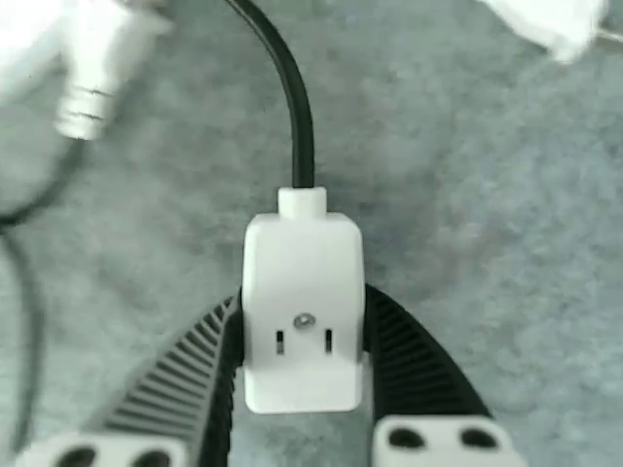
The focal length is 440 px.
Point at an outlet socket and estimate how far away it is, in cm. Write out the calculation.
Position in the image: (303, 273)
Opposite edges: (300, 189), (306, 412)
Apparent span = sqrt((306 - 300)^2 + (412 - 189)^2) = 223 px
Real span: about 5.7 cm
Distance = focal length * real span / apparent span = 440 * 5.7 / 223 = 11.2 cm
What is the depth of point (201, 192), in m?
0.127
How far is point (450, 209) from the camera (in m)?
0.123
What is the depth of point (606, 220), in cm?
12.1
